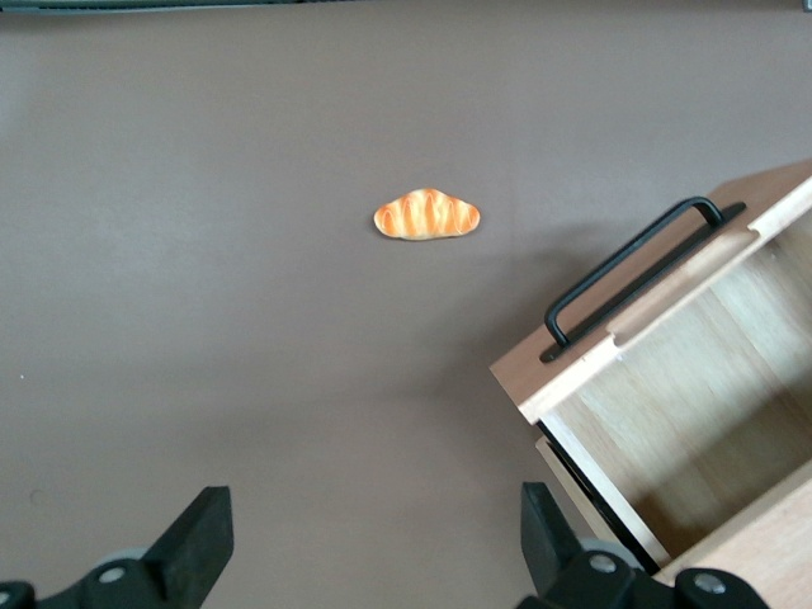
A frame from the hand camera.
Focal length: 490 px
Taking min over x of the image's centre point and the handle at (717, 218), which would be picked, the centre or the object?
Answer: the centre
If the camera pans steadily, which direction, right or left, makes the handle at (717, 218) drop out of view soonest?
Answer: left
